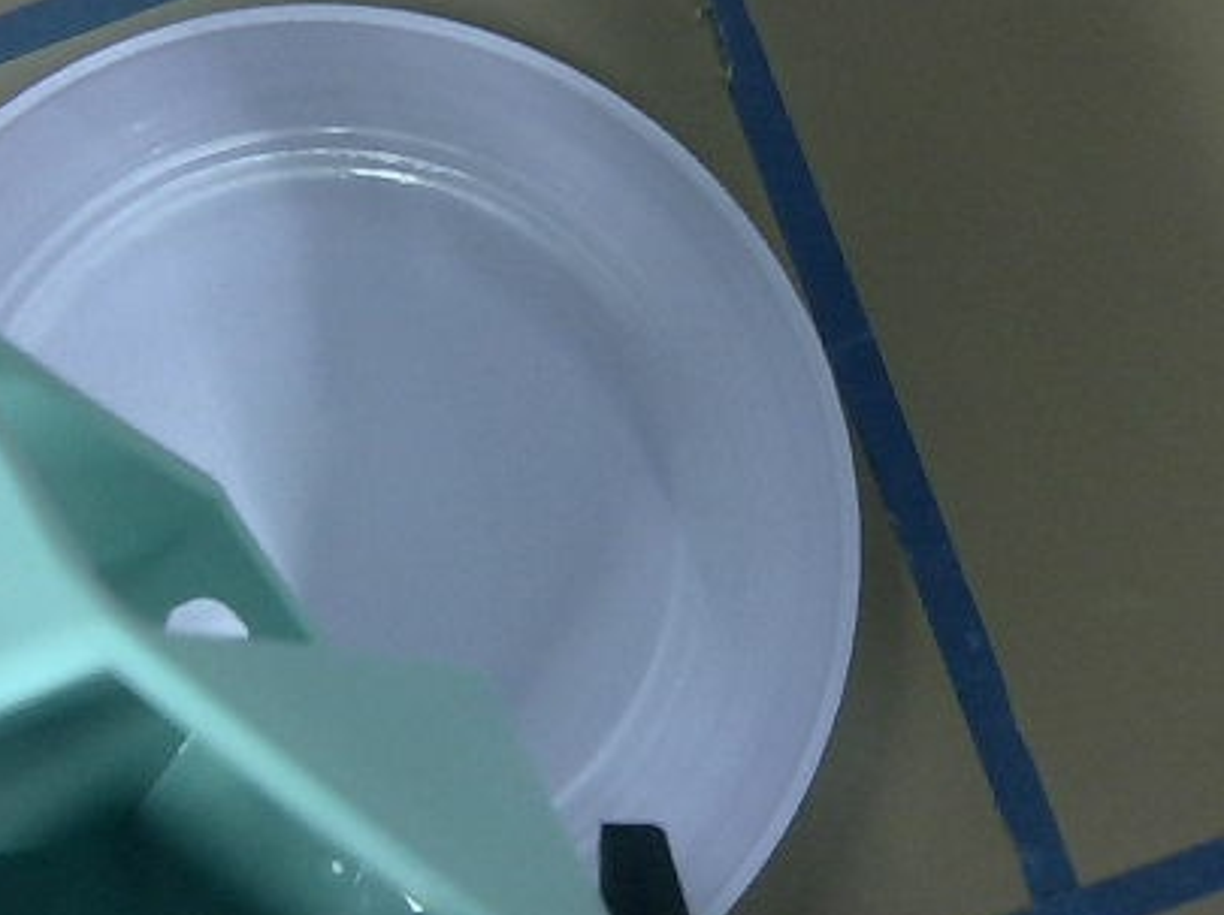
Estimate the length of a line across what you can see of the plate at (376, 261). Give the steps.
Actual span ~ 18.4 cm
Edges: (29, 93), (851, 641)
Span in the image = sqrt((851 - 29)**2 + (641 - 93)**2) = 988 px
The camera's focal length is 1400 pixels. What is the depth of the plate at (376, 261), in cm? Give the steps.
Distance = focal length * actual span / span in the image = 1400 * 18.4 / 988 = 26.1 cm
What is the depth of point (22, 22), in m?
0.290
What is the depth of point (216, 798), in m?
0.188
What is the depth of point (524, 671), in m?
0.276
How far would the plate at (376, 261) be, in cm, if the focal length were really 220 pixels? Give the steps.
Distance = focal length * actual span / span in the image = 220 * 18.4 / 988 = 4.1 cm
